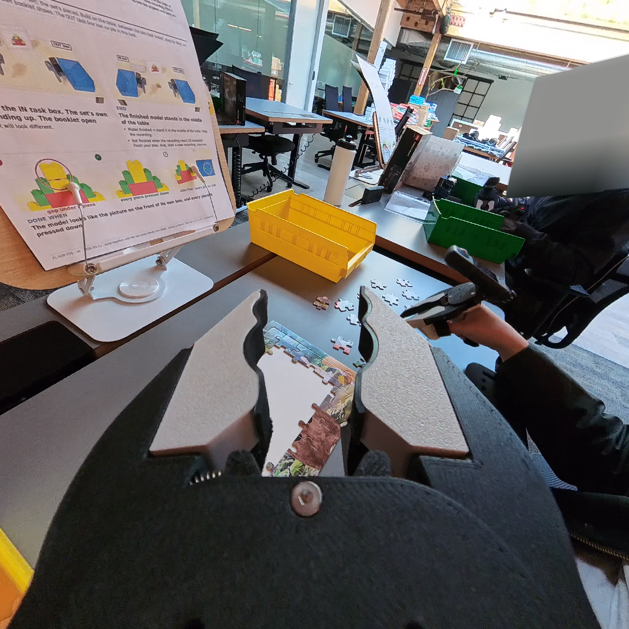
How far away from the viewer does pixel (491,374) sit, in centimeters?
I'd estimate 50.7 cm.
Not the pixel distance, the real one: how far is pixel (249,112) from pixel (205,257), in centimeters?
Estimated: 213.9 cm.
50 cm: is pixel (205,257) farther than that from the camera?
Yes
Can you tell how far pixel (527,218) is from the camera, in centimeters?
About 115.8 cm from the camera.
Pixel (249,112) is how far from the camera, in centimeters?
It's about 212.1 cm away.
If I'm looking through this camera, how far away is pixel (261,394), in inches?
Roughly 3.0 in.
